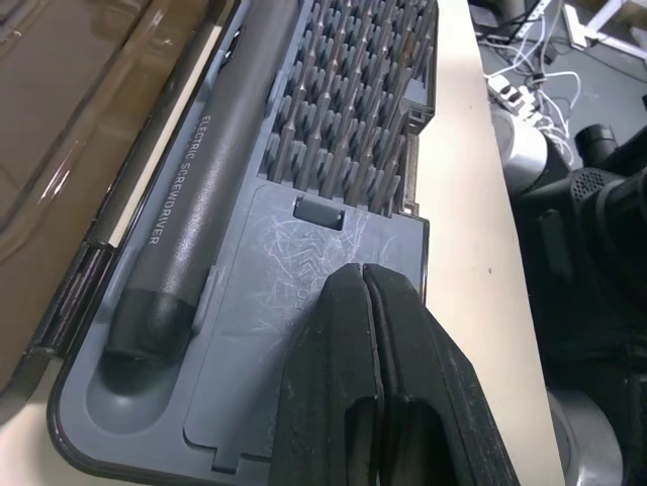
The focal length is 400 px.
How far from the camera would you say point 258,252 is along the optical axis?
0.099 metres

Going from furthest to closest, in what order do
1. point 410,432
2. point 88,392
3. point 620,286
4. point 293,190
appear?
point 620,286, point 293,190, point 88,392, point 410,432

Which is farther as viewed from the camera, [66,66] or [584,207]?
[584,207]

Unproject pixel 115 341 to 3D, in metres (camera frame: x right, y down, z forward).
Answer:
(-0.040, 0.019, 0.077)

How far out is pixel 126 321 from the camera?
0.256 ft

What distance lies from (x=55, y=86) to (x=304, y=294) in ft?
0.329

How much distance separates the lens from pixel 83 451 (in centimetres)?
7.3

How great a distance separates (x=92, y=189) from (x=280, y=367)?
0.072 m

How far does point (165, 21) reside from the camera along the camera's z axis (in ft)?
0.462

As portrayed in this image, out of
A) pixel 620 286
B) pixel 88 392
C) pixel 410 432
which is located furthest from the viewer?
pixel 620 286

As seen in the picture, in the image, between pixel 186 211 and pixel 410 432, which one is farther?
pixel 186 211

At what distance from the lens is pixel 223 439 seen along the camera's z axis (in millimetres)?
79

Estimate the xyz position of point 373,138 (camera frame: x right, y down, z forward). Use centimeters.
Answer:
(1.6, -3.4, 12.9)

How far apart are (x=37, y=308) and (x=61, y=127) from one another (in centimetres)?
5.4

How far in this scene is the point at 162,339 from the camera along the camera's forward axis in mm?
78

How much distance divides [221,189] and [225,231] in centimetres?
1.0

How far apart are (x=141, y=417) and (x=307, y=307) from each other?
0.136 feet

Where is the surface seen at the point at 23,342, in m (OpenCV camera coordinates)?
(-0.069, 0.023, 0.091)

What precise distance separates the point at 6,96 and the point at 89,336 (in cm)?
8.2

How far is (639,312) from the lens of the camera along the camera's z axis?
208 millimetres

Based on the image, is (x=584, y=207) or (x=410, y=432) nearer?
(x=410, y=432)

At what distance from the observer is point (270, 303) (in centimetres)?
9.3

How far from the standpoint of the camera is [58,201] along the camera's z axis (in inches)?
4.12
